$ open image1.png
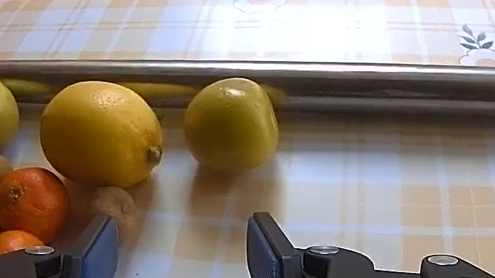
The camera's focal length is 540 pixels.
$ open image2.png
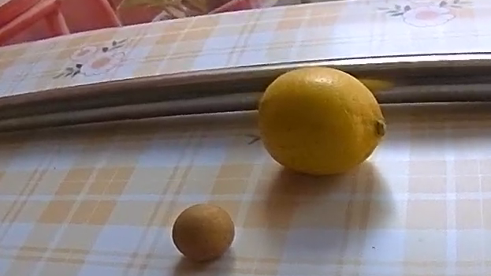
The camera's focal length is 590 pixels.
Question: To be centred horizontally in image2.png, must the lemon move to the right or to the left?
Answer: left

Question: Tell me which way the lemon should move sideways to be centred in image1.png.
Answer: right

